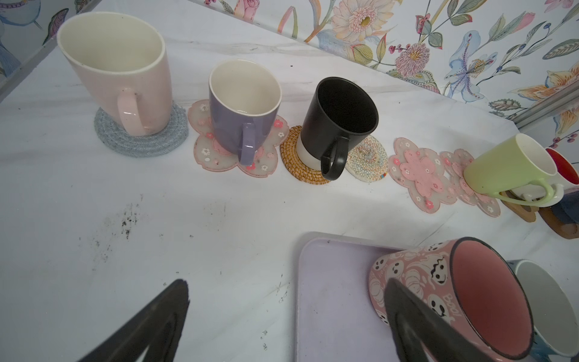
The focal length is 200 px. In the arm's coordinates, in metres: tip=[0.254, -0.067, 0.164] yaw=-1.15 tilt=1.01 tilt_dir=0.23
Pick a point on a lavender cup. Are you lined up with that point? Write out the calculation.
Lavender cup: pixel (244, 86)
Where the gripper would land if lowered straight down: (244, 298)
Offset right in the picture: about -0.029 m
Offset up in the picture: about 0.239 m
Picture right, in the arm's axes = (cos(yaw), sin(yaw)) = (cos(-1.15), sin(-1.15)) = (0.408, -0.913)
Picture up, in the arm's axes = (-sin(yaw), cos(yaw)) = (0.913, 0.408)
Move = offset right * picture right + offset up * picture up = -0.029 * (0.408, -0.913) + 0.239 * (0.913, 0.408) = (0.206, 0.124) m
New position = tip + move = (0.254, -0.067) + (0.206, 0.124) = (0.460, 0.057) m
Distance to move = sqrt(0.206^2 + 0.124^2) = 0.240 m
Lined up (within 0.02 m)? 0.240 >= 0.02, so no
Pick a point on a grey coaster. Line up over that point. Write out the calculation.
Grey coaster: pixel (155, 145)
Where the gripper would land if lowered straight down: (244, 298)
Offset right in the picture: about -0.131 m
Offset up in the picture: about 0.164 m
Picture right, in the arm's axes = (cos(yaw), sin(yaw)) = (cos(-1.15), sin(-1.15)) = (0.408, -0.913)
Picture up, in the arm's axes = (-sin(yaw), cos(yaw)) = (0.913, 0.408)
Move = offset right * picture right + offset up * picture up = -0.131 * (0.408, -0.913) + 0.164 * (0.913, 0.408) = (0.096, 0.187) m
New position = tip + move = (0.254, -0.067) + (0.096, 0.187) = (0.350, 0.120) m
Distance to move = sqrt(0.096^2 + 0.187^2) = 0.210 m
Lined up already (within 0.02 m)? 0.210 >= 0.02, so no
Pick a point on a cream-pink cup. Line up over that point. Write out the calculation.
Cream-pink cup: pixel (113, 49)
Where the gripper would land if lowered straight down: (244, 298)
Offset right in the picture: about -0.169 m
Offset up in the picture: about 0.219 m
Picture right, in the arm's axes = (cos(yaw), sin(yaw)) = (cos(-1.15), sin(-1.15)) = (0.408, -0.913)
Picture up, in the arm's axes = (-sin(yaw), cos(yaw)) = (0.913, 0.408)
Move = offset right * picture right + offset up * picture up = -0.169 * (0.408, -0.913) + 0.219 * (0.913, 0.408) = (0.131, 0.244) m
New position = tip + move = (0.254, -0.067) + (0.131, 0.244) = (0.385, 0.177) m
Distance to move = sqrt(0.131^2 + 0.244^2) = 0.277 m
Lined up already (within 0.02 m)? 0.277 >= 0.02, so no
